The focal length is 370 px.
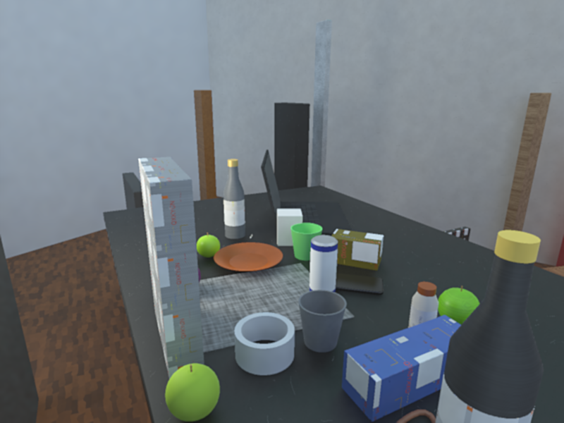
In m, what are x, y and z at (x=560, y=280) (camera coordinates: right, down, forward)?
(0.652, 0.162, 0.871)

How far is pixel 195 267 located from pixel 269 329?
0.198 meters

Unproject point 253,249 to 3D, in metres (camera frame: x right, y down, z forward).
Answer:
(-0.077, 0.102, 1.006)

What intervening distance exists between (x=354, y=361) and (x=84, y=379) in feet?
4.755

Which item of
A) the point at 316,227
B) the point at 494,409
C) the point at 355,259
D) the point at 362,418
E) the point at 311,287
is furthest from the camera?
the point at 316,227

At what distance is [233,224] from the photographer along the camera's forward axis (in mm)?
1096

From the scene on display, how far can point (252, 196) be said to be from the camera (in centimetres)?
157.2

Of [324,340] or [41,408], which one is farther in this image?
[41,408]

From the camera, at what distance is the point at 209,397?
47.5cm

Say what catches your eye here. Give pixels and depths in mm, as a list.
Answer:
- bottle (496, 345): 313 mm
- can (323, 263): 731 mm
- cup (304, 239): 941 mm

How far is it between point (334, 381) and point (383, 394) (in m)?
0.094

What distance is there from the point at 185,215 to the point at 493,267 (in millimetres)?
363

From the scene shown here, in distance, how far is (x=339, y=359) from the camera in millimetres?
608

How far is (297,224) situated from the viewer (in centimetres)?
100.2

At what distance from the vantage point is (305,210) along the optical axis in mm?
1343

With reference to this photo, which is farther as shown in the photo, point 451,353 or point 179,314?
point 179,314

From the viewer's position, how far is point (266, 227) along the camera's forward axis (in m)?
1.207

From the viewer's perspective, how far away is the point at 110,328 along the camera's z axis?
1.864m
